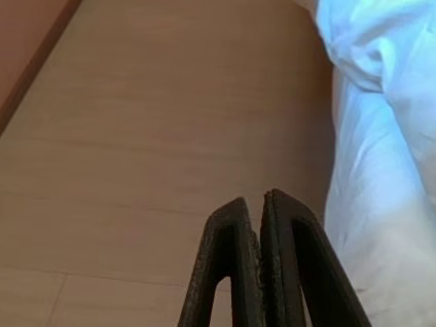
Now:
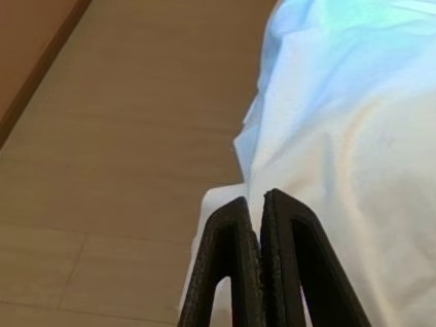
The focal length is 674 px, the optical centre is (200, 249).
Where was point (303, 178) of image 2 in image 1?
hidden
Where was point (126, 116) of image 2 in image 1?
[110, 141]
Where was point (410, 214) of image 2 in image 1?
[425, 307]
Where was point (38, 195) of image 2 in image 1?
[16, 231]
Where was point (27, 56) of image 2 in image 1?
[4, 78]
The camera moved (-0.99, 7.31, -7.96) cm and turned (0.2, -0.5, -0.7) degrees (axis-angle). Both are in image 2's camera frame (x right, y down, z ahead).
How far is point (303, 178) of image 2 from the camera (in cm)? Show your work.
In image 1: hidden, so can't triangulate
Depth by eye ≈ 54.9 cm
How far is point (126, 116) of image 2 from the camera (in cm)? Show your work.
In image 1: (110, 141)
Lens distortion: small
Without the rotation = (110, 141) rotated by (-0.2, 0.5, 0.7) degrees = (117, 142)
Disparity in y = 142 − 116 = 26 px
Pixels from centre = 142 − 249 = -107 px
Depth = (focal length × move down − pixels from centre × move ahead) / disparity = (674 × 7.31 − (-107) × (-7.96)) / 26 = (4926.94 − 851.72) / 26 = 4075.22 / 26 = 156.7 cm
